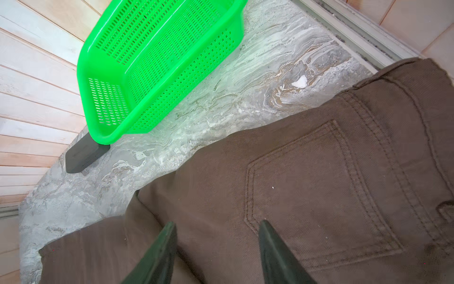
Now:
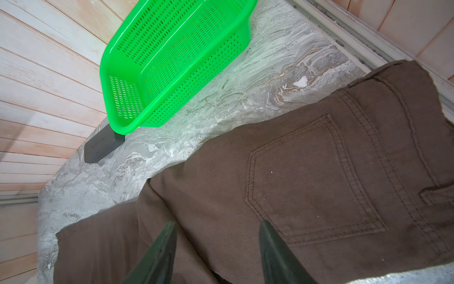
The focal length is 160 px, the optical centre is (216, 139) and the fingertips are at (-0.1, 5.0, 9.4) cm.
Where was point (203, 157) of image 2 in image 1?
[196, 168]
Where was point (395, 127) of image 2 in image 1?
[410, 134]
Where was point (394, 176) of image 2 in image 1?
[410, 190]
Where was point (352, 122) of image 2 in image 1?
[361, 128]
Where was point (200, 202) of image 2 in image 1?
[194, 218]
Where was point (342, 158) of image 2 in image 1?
[352, 170]
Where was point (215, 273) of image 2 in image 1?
out of view
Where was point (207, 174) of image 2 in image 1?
[200, 188]
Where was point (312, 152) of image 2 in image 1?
[318, 164]
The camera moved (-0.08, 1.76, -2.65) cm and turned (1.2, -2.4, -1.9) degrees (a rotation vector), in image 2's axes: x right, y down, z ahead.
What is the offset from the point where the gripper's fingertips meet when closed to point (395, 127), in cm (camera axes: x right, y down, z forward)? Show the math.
Same point in image 1: (410, 134)
Lens distortion: small
Without the rotation = (410, 134) rotated by (-1.2, 2.4, 1.9) degrees = (427, 144)
Shift in x = 427 − 395 = 32 px
Pixels from centre = 427 − 216 = 211 px
Depth = (focal length × move right − pixels from centre × move ahead) ÷ shift = (160 × (-0.08) − 211 × (-2.65)) ÷ 32 = (-12.8 − (-559.15)) ÷ 32 = 546.35 ÷ 32 = 17.1 cm
Right of the camera ≈ 19.3 cm
Down from the camera ≈ -1.2 cm
Offset = (right, down, depth) − fingertips = (19.3, -1.2, 17.1) − (-0.1, 5.0, 9.4) = (19.4, -6.2, 7.7) cm
Would the fingertips close on that exact spot? no
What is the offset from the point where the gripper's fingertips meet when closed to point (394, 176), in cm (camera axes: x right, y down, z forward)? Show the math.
Same point in image 1: (410, 190)
Lens distortion: small
Without the rotation = (410, 190) rotated by (-1.2, 2.4, 1.9) degrees = (427, 204)
Shift in x = 427 − 394 = 33 px
Pixels from centre = 427 − 216 = 211 px
Depth = (focal length × move right − pixels from centre × move ahead) ÷ shift = (160 × (-0.08) − 211 × (-2.65)) ÷ 33 = (-12.8 − (-559.15)) ÷ 33 = 546.35 ÷ 33 = 16.6 cm
Right of the camera ≈ 18.6 cm
Down from the camera ≈ 3.6 cm
Offset = (right, down, depth) − fingertips = (18.6, 3.6, 16.6) − (-0.1, 5.0, 9.4) = (18.7, -1.4, 7.2) cm
Would the fingertips close on that exact spot? no
